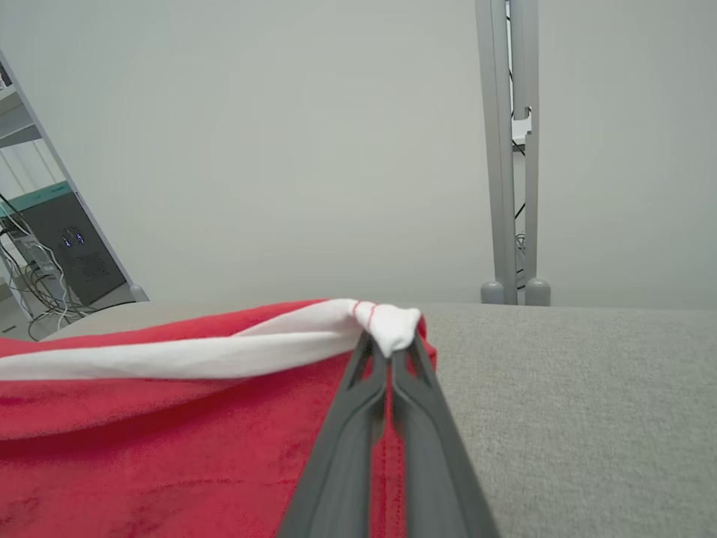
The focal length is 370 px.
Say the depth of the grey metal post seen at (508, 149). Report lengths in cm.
53.4 centimetres
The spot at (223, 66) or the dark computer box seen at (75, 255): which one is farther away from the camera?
the dark computer box seen at (75, 255)
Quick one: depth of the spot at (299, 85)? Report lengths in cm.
61.7 centimetres
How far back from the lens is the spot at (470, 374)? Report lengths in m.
0.256 metres
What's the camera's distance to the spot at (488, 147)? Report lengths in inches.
21.3 inches
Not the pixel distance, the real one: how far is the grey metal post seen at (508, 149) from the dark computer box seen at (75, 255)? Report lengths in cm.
164.9 centimetres
